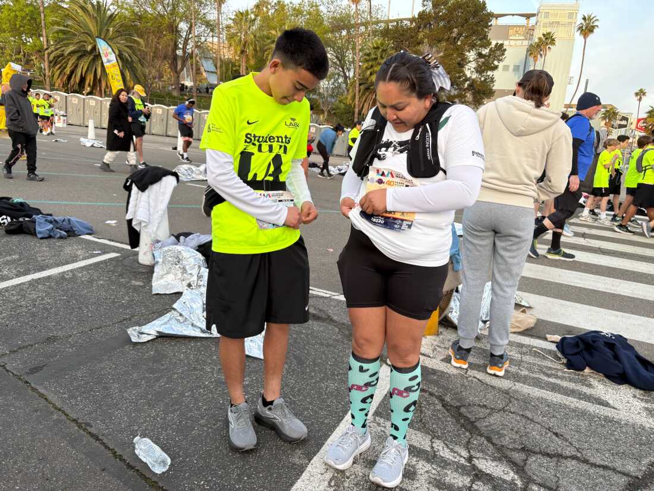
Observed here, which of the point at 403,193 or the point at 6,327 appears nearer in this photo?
the point at 403,193

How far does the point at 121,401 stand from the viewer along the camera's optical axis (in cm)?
277

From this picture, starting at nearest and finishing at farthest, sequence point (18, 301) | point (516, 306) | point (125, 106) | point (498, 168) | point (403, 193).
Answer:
point (403, 193) → point (498, 168) → point (18, 301) → point (516, 306) → point (125, 106)

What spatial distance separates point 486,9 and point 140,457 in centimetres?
4363

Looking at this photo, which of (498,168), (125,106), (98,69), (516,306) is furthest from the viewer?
(98,69)

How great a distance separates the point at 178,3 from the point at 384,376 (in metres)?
57.1

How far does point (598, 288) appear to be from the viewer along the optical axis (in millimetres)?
6062

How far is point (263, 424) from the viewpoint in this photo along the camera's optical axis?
8.62 feet

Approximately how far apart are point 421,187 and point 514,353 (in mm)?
2503

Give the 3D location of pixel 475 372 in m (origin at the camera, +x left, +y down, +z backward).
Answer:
(-1.09, 0.93, -3.50)

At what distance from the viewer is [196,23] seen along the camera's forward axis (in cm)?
5238

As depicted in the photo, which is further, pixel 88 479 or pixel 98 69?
pixel 98 69

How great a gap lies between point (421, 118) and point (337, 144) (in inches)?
947

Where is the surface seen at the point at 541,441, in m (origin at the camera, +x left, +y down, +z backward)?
(-1.23, 1.12, -2.72)

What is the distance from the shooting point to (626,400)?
327 centimetres

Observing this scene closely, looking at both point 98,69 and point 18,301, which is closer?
point 18,301

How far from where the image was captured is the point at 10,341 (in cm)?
334

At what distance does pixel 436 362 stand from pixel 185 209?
5.87 m

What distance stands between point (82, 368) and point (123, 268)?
6.74 ft

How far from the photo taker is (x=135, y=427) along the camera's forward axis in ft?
8.35

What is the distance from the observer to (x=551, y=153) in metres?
3.23

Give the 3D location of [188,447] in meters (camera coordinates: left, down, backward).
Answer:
(0.70, 1.03, -2.43)

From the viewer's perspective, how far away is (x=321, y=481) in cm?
226
